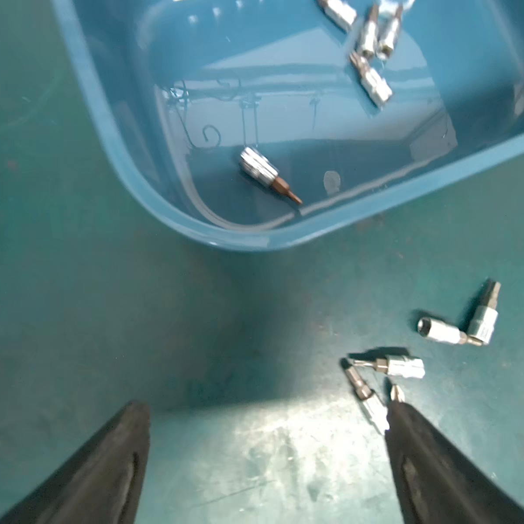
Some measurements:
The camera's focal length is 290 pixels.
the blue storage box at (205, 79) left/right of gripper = Left
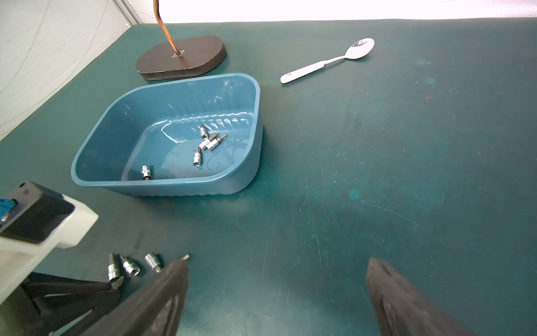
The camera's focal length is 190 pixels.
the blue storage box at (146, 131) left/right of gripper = Left
